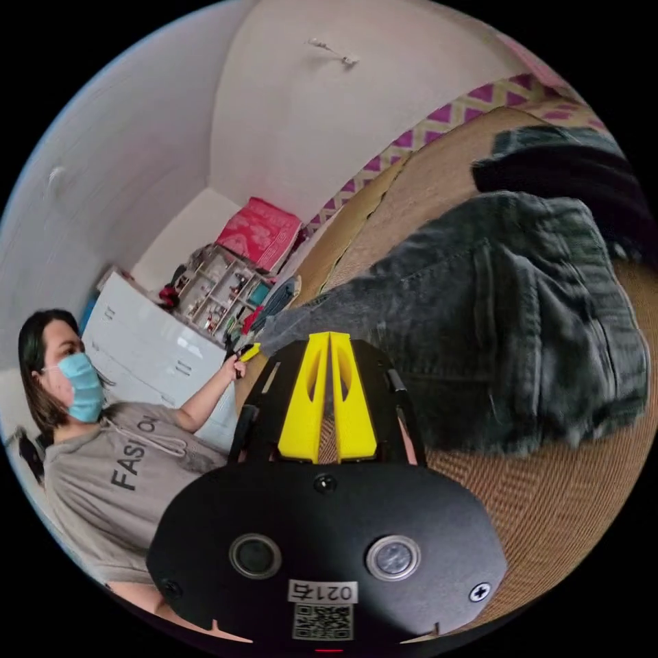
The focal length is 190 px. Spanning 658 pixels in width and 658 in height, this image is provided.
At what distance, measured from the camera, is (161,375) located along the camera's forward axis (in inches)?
119.67

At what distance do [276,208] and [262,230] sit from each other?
66.4 cm

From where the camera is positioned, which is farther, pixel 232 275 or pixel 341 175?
pixel 232 275

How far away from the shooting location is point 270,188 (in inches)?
132.29

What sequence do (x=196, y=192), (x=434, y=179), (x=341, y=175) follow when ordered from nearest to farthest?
(x=434, y=179) → (x=341, y=175) → (x=196, y=192)

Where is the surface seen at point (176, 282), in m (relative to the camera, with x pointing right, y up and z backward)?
(-3.519, 1.231, -3.540)

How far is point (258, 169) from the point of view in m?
2.907

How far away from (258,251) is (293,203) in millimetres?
1312

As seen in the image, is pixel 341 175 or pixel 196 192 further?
pixel 196 192

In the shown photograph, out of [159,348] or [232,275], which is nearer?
[159,348]

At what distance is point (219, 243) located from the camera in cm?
366.3

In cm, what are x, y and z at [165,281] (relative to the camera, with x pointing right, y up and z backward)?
(-393.0, 131.5, -354.9)

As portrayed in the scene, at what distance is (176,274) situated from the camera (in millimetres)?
3536

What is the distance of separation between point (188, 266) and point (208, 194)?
222.5cm

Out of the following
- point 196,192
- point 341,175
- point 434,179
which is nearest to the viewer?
point 434,179

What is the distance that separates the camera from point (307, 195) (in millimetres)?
3214

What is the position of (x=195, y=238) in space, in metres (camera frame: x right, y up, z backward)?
(-3.348, 2.447, -3.803)

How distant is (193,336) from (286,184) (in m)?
3.578

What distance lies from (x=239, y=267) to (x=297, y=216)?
1.831 metres

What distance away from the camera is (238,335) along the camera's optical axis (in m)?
4.004

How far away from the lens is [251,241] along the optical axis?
3.827 m

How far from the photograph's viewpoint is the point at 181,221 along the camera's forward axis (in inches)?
140.09

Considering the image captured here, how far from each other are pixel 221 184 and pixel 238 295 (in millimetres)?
3025
